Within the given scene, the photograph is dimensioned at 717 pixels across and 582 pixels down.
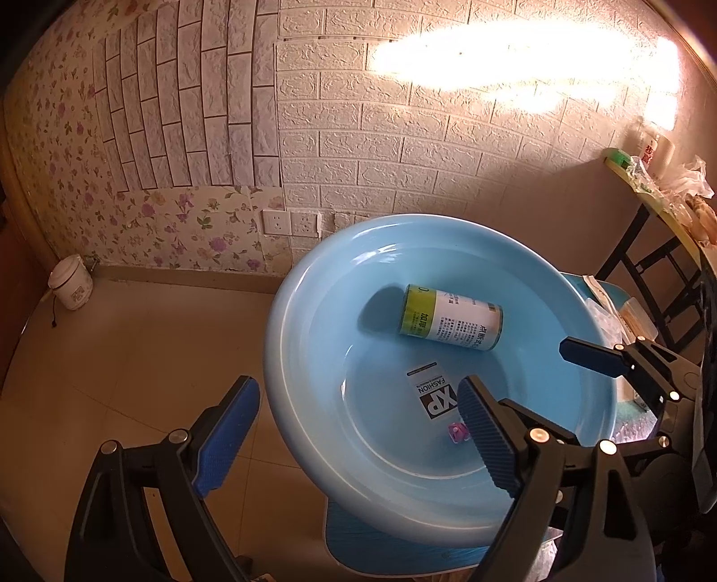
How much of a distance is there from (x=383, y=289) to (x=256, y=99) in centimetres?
58.7

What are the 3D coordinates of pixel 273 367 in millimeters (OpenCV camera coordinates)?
(-44, 34, 137)

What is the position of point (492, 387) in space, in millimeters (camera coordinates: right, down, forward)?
(129, 81, 234)

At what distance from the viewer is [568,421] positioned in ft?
0.49

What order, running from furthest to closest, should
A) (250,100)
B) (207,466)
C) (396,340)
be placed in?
(250,100), (396,340), (207,466)

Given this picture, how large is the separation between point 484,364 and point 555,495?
22.1cm

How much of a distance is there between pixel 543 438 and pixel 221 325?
1025 millimetres

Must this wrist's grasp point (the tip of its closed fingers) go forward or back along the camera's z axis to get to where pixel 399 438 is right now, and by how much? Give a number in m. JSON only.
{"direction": "forward", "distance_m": 0.067}

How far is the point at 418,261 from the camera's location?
10.02 inches

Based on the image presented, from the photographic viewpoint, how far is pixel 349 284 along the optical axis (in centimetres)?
22.5

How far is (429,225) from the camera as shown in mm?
241

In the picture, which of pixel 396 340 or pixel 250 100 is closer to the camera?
pixel 396 340

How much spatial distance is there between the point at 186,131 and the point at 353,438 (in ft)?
2.64

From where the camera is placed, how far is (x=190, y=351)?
84.3 cm

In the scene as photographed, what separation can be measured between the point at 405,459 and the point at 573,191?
842mm

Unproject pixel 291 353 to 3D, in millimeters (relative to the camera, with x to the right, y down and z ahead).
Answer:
(-38, 29, 152)

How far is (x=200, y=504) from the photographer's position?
4.5 centimetres

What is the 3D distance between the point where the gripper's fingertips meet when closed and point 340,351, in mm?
94

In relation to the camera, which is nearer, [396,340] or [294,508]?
[396,340]

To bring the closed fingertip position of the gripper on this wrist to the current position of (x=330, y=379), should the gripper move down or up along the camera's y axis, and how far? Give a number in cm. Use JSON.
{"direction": "down", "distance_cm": 2.3}

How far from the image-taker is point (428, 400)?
0.22 m

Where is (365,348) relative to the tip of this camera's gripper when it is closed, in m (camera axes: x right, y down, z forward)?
(0.007, 0.007, 0.119)

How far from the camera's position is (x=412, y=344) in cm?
26.0

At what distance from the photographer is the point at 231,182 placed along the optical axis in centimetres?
66.7

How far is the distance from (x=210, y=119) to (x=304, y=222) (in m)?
0.41

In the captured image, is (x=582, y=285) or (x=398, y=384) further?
(x=582, y=285)

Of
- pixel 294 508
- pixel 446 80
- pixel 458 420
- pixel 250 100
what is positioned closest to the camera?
pixel 458 420
